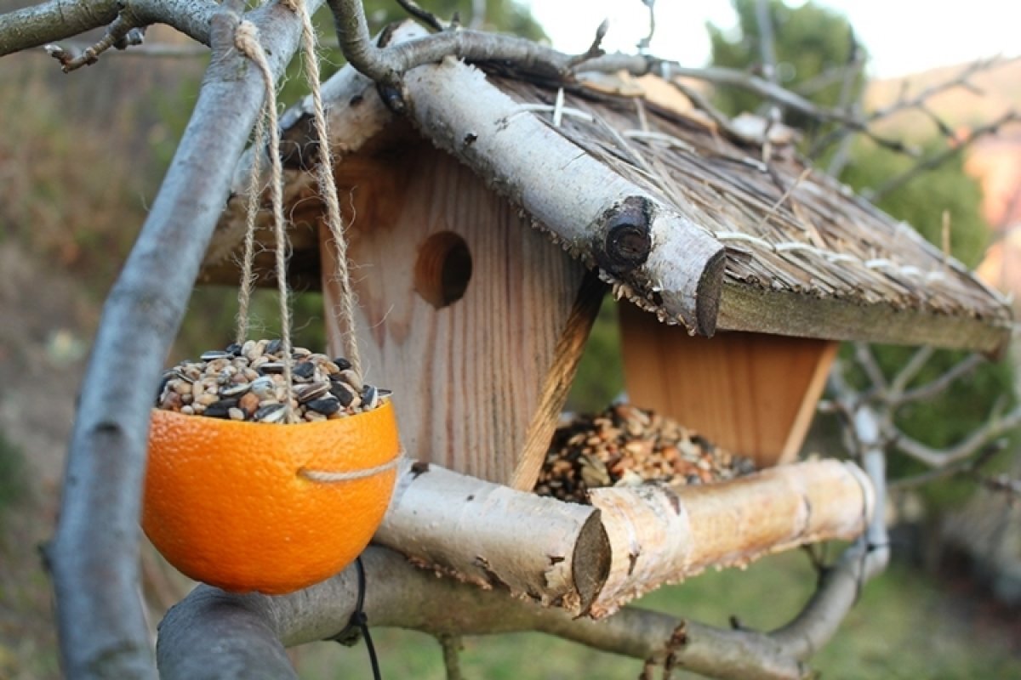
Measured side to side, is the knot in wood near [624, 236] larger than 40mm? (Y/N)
N
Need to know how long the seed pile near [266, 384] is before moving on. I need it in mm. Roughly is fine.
72
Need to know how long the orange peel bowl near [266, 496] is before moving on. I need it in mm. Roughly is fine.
78
